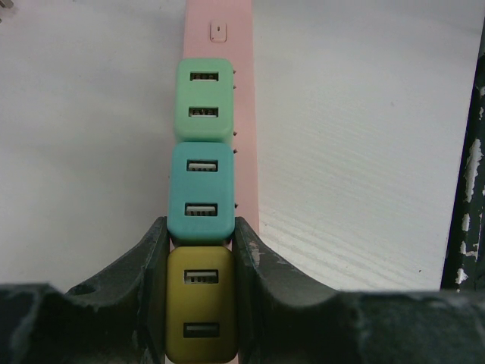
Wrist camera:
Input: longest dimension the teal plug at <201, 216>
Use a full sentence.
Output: At its longest, the teal plug at <201, 216> measures roughly 4.1 cm.
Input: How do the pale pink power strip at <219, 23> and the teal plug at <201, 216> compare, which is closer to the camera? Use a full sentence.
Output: Out of the pale pink power strip at <219, 23> and the teal plug at <201, 216>, closest to the camera is the teal plug.
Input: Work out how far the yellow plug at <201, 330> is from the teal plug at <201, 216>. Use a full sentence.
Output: A straight line from the yellow plug at <201, 330> to the teal plug at <201, 216> would be 3.9 cm long.
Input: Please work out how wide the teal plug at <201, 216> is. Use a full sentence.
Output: A gripper closing on the teal plug at <201, 216> needs an opening of about 2.5 cm.
